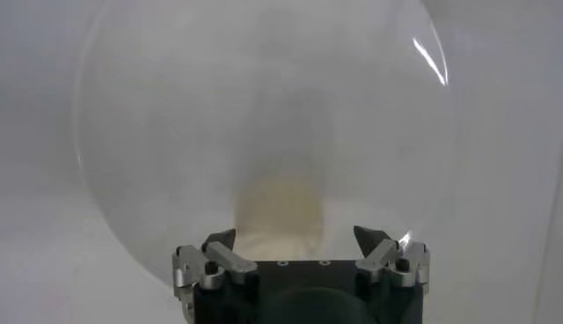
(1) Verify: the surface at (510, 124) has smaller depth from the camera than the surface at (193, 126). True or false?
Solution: False
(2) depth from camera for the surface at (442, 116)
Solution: 272 mm
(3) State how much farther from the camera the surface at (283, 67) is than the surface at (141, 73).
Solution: 33 mm
